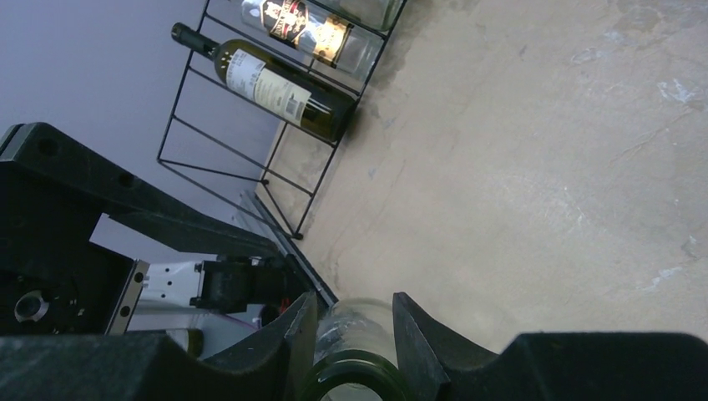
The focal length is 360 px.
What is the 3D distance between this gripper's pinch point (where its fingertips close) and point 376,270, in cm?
32.6

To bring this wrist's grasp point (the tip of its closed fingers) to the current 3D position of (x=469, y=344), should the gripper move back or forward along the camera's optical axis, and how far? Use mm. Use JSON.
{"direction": "back", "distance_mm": 62}

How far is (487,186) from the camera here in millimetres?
366

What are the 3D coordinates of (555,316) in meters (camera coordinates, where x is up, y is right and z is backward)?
(-0.092, 0.162, -0.297)

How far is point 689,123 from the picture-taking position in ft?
0.83

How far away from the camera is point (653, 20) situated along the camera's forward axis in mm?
279

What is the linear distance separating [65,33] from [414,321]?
73.2cm

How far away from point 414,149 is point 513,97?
0.13 meters

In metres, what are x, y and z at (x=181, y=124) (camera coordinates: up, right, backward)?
(0.158, -0.350, -0.705)

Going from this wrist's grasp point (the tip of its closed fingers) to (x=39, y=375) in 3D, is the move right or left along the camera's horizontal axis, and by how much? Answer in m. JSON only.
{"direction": "left", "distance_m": 0.025}

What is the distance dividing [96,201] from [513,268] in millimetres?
316

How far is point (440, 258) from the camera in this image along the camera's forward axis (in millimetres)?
395

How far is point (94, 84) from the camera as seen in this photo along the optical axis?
0.61m

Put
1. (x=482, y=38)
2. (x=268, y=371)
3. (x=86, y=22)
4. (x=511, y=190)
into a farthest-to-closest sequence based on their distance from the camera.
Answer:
(x=86, y=22) > (x=482, y=38) > (x=511, y=190) > (x=268, y=371)

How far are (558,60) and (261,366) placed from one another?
37.2cm

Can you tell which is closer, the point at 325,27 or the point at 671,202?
the point at 671,202

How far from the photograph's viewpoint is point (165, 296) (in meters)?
0.49

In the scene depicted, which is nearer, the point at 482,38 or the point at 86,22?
the point at 482,38

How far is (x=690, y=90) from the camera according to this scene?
25.5 centimetres

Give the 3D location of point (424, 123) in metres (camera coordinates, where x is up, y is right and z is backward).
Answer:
(0.100, 0.079, -0.446)

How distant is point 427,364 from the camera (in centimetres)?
7.6

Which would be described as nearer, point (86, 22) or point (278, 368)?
point (278, 368)

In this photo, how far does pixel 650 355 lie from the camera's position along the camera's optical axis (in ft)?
0.11

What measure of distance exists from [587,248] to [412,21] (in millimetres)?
370

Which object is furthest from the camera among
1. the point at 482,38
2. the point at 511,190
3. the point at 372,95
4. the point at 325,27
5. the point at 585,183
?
the point at 372,95

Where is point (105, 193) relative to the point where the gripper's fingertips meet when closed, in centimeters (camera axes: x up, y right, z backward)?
(4.1, -11.7, -2.2)

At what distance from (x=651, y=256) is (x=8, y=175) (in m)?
0.38
